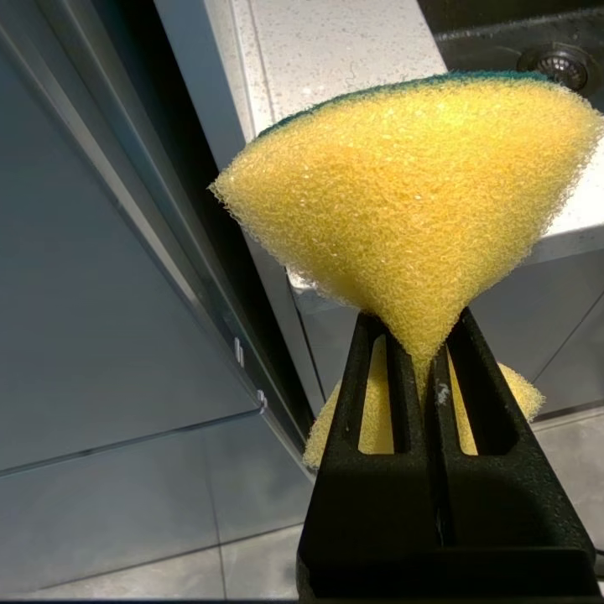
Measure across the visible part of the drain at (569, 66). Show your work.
Real size ≈ 11.0 cm
Edges: (526, 50), (596, 77)
Apparent size = sqrt((596 - 526)^2 + (77 - 50)^2) = 75 px
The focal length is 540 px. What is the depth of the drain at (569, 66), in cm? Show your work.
Depth = focal length * real size / apparent size = 540 * 11.0 / 75 = 79.2 cm
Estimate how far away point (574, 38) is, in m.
0.812
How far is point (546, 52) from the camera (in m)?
0.802
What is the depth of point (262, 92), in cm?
40.2
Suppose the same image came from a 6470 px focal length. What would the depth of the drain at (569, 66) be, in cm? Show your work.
Depth = focal length * real size / apparent size = 6470 * 11.0 / 75 = 948.9 cm
